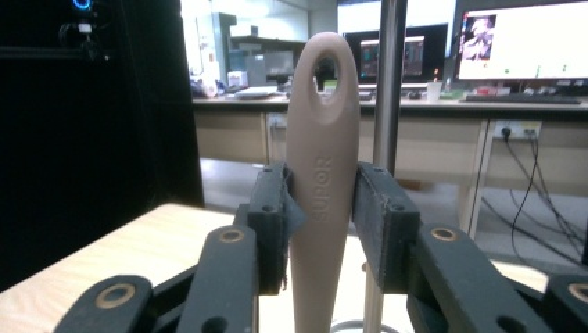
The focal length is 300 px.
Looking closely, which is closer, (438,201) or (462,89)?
(462,89)

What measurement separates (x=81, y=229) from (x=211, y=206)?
2.971 feet

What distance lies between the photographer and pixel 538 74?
1.452m

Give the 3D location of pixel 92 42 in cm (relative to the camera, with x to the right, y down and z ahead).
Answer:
(-85.8, -53.5, 127.7)

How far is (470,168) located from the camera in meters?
1.450

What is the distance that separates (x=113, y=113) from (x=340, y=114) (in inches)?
62.86

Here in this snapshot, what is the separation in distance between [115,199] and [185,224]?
1.039m

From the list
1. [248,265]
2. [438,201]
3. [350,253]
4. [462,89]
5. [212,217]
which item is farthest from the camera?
[438,201]

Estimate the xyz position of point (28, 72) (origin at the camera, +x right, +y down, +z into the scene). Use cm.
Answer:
(-98.5, -35.2, 111.3)

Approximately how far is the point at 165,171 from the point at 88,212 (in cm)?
40.5

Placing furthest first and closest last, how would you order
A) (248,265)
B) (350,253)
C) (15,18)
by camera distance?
(15,18), (350,253), (248,265)

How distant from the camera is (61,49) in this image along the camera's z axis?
1.194 m

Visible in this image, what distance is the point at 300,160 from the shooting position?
0.324 ft

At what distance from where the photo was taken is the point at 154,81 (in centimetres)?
146.3

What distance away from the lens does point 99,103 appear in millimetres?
1353

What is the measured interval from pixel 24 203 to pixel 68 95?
0.459 meters

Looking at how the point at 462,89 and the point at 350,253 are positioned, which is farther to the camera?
the point at 462,89

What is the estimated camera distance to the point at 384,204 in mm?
78

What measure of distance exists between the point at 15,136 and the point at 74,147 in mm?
202

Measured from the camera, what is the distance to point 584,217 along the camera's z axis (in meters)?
1.365

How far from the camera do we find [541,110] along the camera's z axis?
3.077 feet

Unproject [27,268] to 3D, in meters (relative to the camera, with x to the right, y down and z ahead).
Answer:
(-1.038, 0.394, 1.167)

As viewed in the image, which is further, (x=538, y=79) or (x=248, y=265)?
(x=538, y=79)
